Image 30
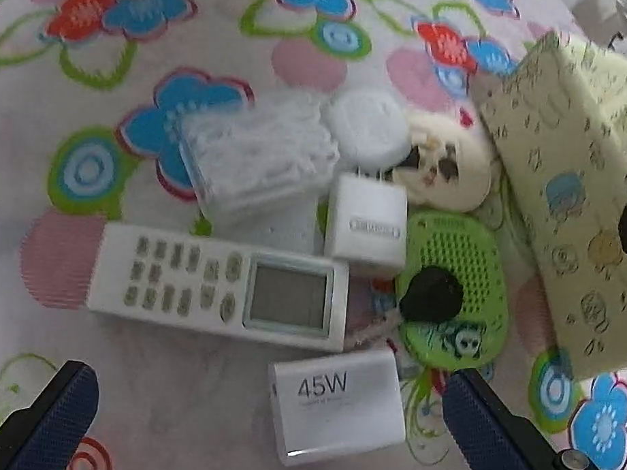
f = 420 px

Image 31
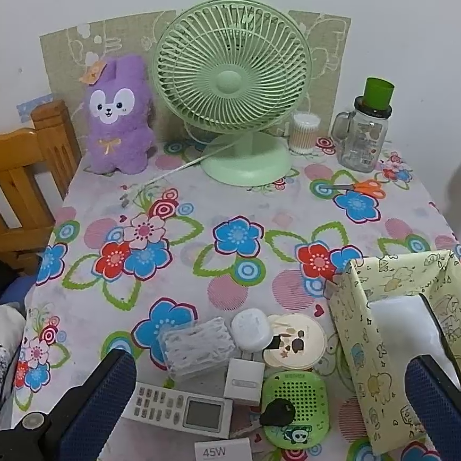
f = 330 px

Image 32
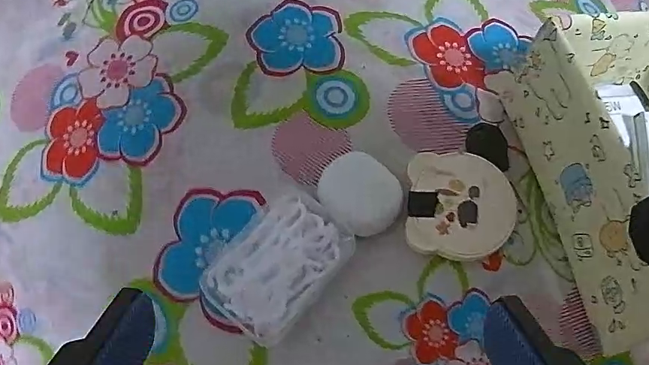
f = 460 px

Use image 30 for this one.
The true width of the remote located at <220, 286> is 4.3 cm.
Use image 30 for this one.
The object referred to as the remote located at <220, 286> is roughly 12.2 cm long.
